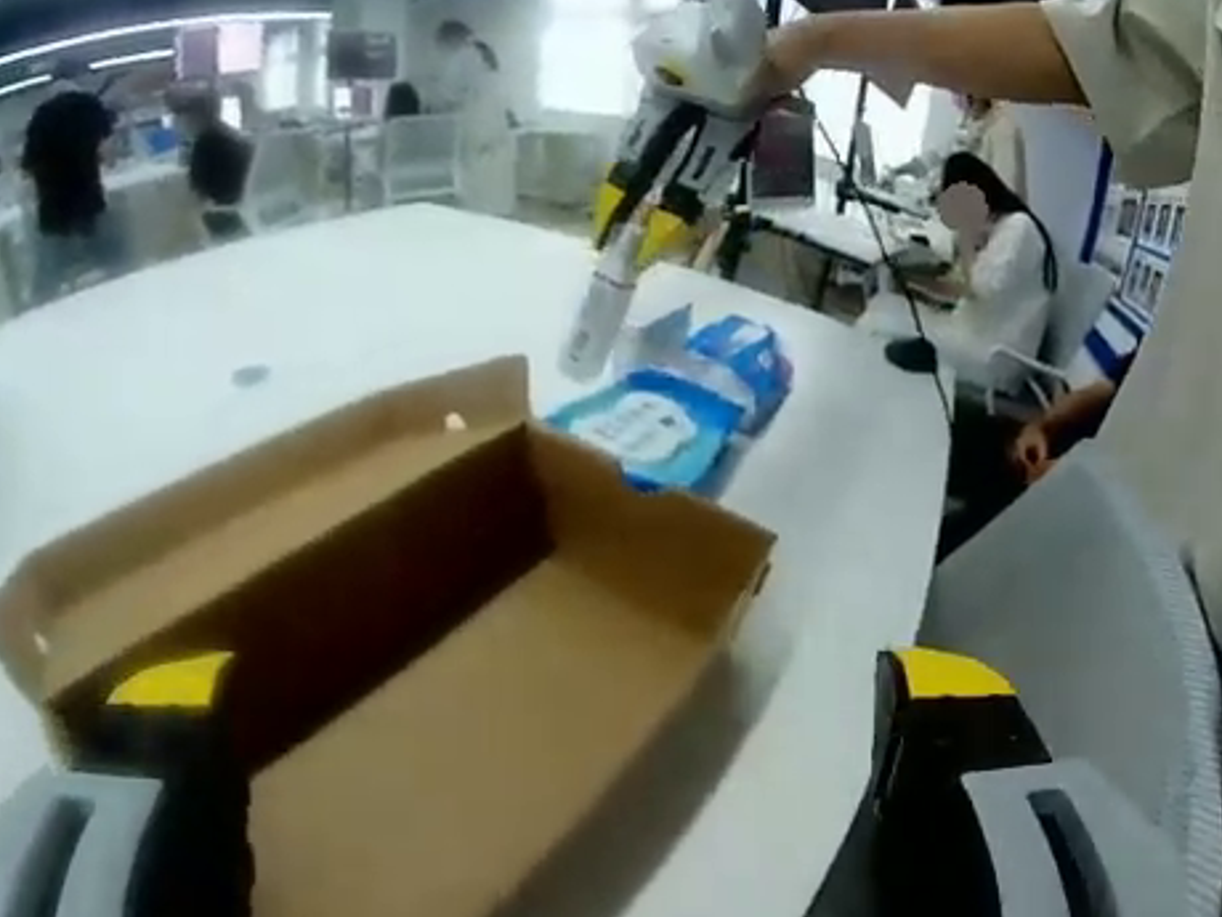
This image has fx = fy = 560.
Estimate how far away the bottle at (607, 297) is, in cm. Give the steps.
Physical size ≈ 12.6 cm
Endpoints: (575, 380), (639, 219)
Size in pixels = √((639 - 575)² + (380 - 219)²) = 173 px
Distance from the camera = focal length · physical size / size in pixels = 560 · 12.6 / 173 = 40.8 cm
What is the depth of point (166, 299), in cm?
67.7
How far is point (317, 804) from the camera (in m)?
0.187
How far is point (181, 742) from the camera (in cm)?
6.1
